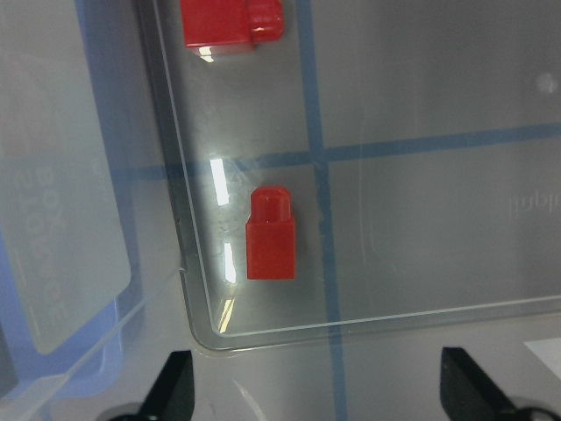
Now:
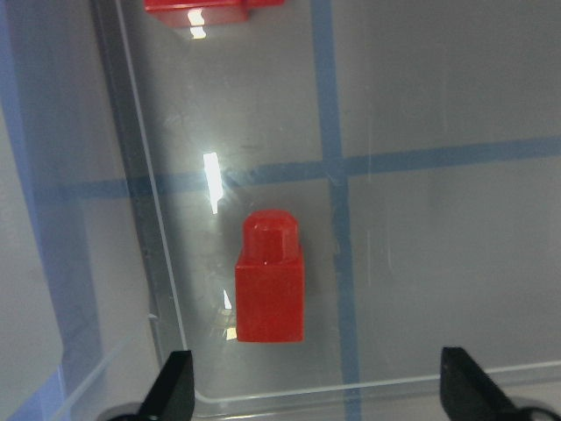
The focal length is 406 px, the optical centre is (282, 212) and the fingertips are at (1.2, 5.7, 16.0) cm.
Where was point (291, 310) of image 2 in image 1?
[286, 255]
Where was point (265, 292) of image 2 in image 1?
[267, 243]
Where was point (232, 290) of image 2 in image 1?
[243, 245]
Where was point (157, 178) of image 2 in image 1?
[187, 164]
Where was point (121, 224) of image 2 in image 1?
[161, 197]
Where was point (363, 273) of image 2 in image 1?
[341, 235]
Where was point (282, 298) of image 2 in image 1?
[280, 247]
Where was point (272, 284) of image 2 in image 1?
[272, 237]
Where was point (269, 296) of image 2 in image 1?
[270, 245]
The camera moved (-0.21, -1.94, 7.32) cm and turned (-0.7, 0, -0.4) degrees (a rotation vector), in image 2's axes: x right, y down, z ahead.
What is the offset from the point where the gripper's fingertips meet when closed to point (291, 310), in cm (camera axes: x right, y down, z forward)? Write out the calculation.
Match in image 1: (286, 255)
Lens distortion: small
Without the rotation = (286, 255) rotated by (0.7, 0, 0.4) degrees = (286, 250)
Parallax in y = 250 − 310 = -60 px
Pixels from centre = 250 − 212 = 38 px
Depth = (focal length × move down − pixels from centre × move ahead) / parallax = (406 × (-1.94) − 38 × 7.32) / (-60) = (-787.64 − 278.16) / (-60) = -1065.8 / (-60) = 17.8 cm
Right of the camera = (x − centre x) × depth / focal length = (291 − 282) × 17.8 / 406 = 0.4 cm
Down from the camera = (y − centre y) × depth / focal length = (310 − 212) × 17.8 / 406 = 4.3 cm
From the fingertips = (right, down, depth) − fingertips = (0.4, 4.3, 17.8) − (1.2, 5.7, 16.0) = (-0.8, -1.4, 1.8) cm
Between the fingers? no
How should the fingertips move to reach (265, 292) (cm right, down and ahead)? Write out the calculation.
Match in image 1: (267, 243)
Lens distortion: small
Without the rotation = (267, 243) rotated by (0.7, 0, 0.4) degrees = (267, 238)
Parallax in y = 238 − 292 = -54 px
Pixels from centre = 238 − 212 = 26 px
Depth = (focal length × move down − pixels from centre × move ahead) / parallax = (406 × (-1.94) − 26 × 7.32) / (-54) = (-787.64 − 190.32) / (-54) = -977.96 / (-54) = 18.1 cm
Right of the camera = (x − centre x) × depth / focal length = (265 − 282) × 18.1 / 406 = -0.8 cm
Down from the camera = (y − centre y) × depth / focal length = (292 − 212) × 18.1 / 406 = 3.6 cm
From the fingertips = (right, down, depth) − fingertips = (-0.8, 3.6, 18.1) − (1.2, 5.7, 16.0) = (-2.0, -2.1, 2.1) cm
Between the fingers? no
